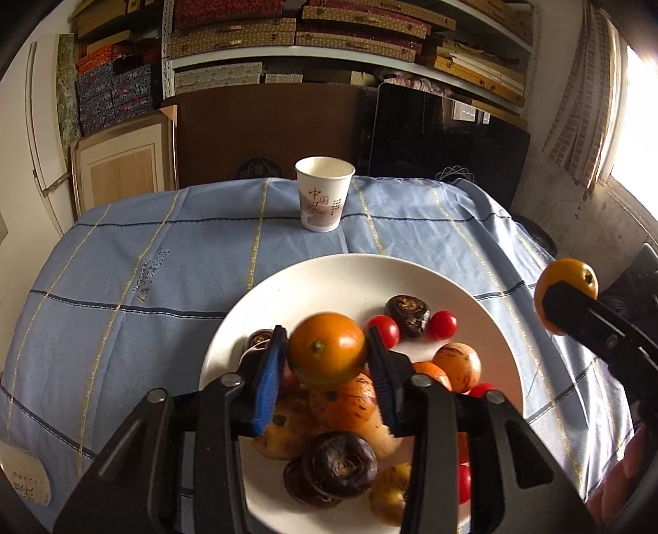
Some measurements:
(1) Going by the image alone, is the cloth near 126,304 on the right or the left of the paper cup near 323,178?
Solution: left
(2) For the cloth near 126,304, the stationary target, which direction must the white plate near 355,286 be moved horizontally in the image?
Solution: left
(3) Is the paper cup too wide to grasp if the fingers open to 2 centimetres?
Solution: yes
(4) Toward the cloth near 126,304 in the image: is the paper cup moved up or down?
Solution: down
